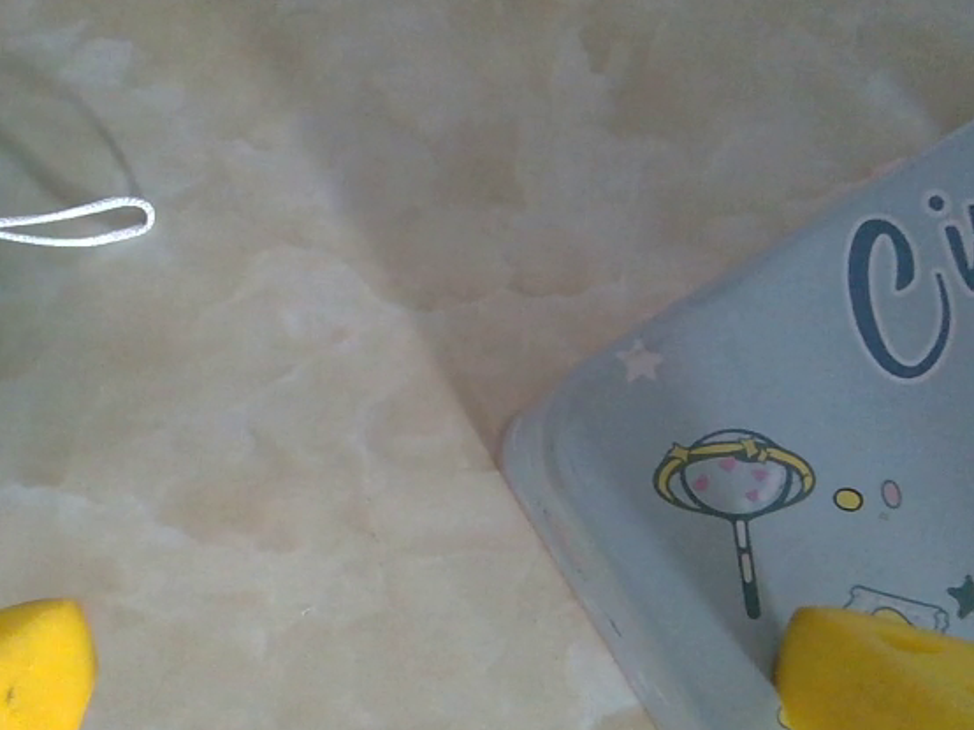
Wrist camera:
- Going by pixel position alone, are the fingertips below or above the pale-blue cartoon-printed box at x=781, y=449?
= below
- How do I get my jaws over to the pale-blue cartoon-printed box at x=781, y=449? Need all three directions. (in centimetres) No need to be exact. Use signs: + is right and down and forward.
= (6, -1, 3)
